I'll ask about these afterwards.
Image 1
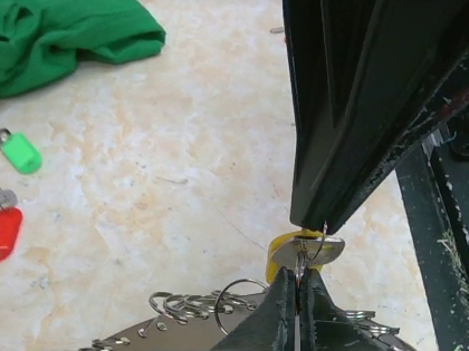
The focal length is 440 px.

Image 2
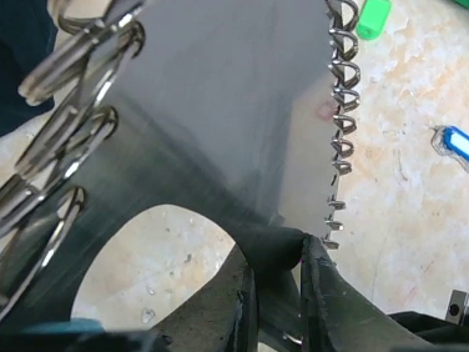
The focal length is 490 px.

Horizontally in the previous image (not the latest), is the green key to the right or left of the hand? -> left
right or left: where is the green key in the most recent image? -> right
